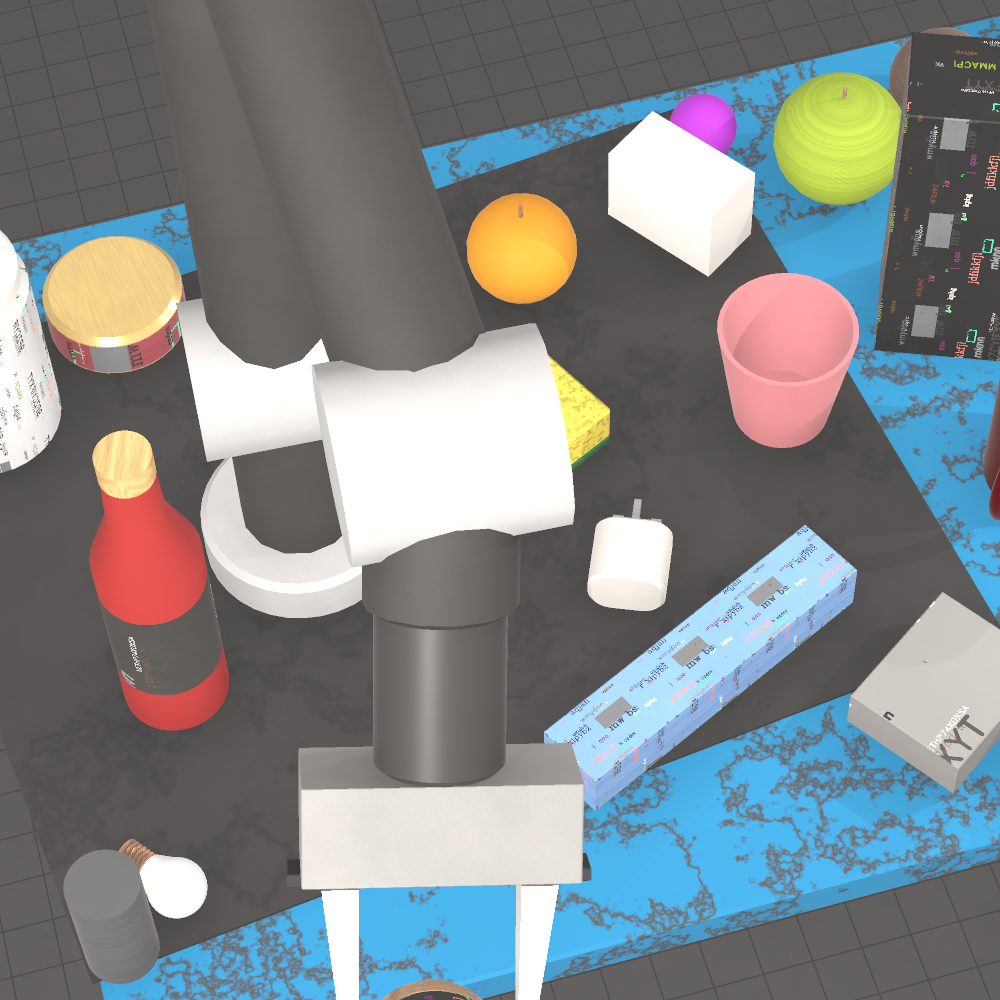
Range to pixel (578, 108) in m? 2.87 m or so.
From the plug at (630, 562), how far is the box at (936, 693) in m? It comes to 0.19 m.
How far does the camera sit from the can at (114, 304) in m? That's 1.77 m.
Along the viewing direction, how far away is the plug at (630, 562) in m? It's about 1.66 m away.
Need depth of pixel (111, 614) from the camera. Report lengths in m. Somewhere near 1.56 m.
what is distance of pixel (617, 150) to the camera
Report lengths in m. Somewhere near 1.79 m.
Tell me the distance between the camera and the cylinder at (112, 916). Report lengths in m. It's roughly 1.50 m from the lens.
dist the can at (114, 304) to pixel (959, 260) in m? 0.50 m
